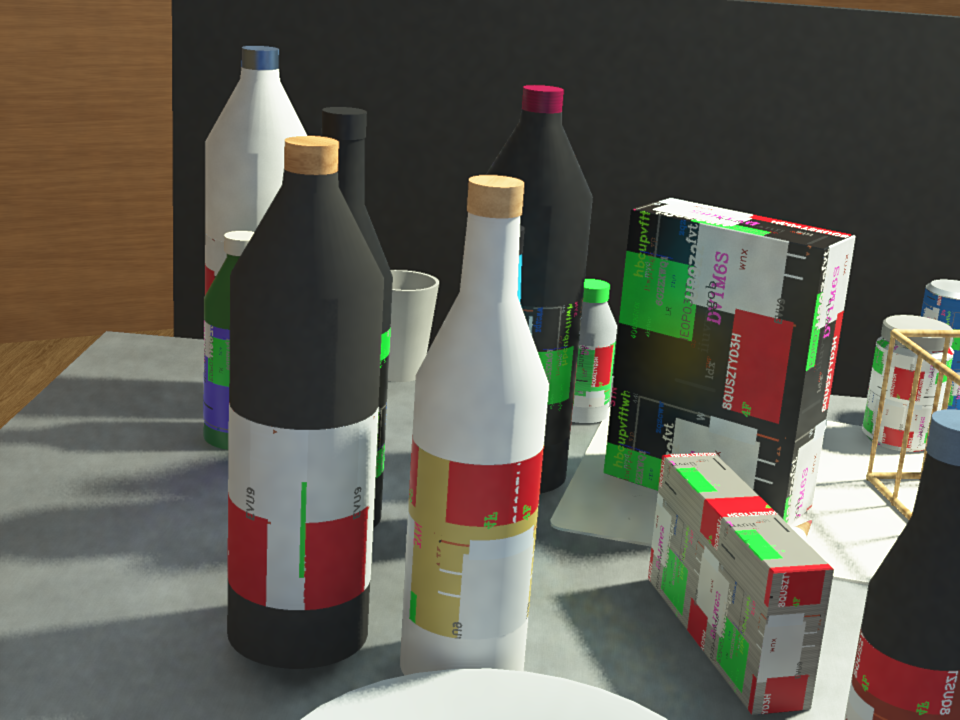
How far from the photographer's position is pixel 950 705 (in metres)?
0.671

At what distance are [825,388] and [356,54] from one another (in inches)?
29.34

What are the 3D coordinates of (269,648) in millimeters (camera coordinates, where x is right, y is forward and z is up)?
(-126, 836, -173)

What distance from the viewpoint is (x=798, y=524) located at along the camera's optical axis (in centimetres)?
107.5

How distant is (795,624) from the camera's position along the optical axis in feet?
2.654

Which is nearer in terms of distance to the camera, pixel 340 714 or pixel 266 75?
pixel 340 714

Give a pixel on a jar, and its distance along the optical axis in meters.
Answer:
(904,383), 1.209 meters

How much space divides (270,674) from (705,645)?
273mm

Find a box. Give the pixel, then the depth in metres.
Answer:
[727, 347], 1.049 metres

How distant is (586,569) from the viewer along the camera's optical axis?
0.985 meters

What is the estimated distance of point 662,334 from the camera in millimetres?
1079

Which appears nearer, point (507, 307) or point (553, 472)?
point (507, 307)

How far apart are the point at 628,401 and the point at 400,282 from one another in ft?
1.058

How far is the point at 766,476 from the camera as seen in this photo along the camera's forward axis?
41.56 inches

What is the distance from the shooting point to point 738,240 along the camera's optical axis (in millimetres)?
1024

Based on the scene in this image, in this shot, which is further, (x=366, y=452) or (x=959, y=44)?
(x=959, y=44)

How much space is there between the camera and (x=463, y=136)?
5.227 ft

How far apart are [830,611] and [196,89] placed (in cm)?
98.4

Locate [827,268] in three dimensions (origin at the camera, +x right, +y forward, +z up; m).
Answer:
(0.249, 1.001, 0.066)
